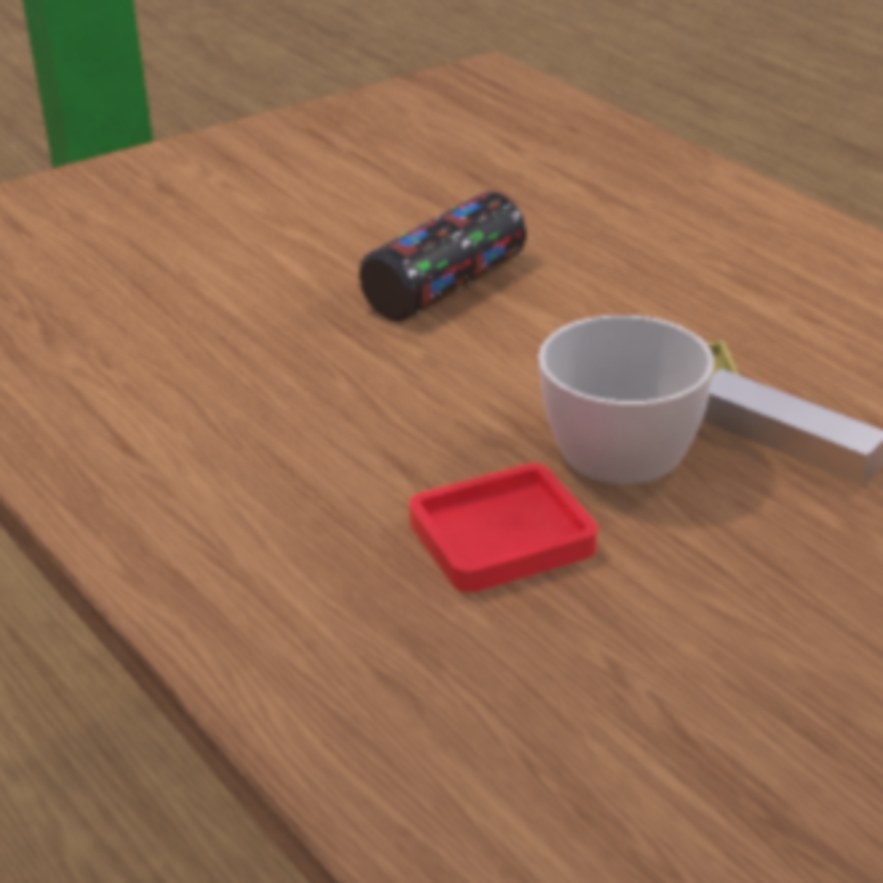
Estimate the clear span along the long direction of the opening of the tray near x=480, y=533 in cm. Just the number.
7.7
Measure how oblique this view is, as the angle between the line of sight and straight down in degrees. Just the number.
57
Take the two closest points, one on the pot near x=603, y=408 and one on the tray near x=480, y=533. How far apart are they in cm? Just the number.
1.9
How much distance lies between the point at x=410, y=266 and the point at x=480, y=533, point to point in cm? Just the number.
26.3
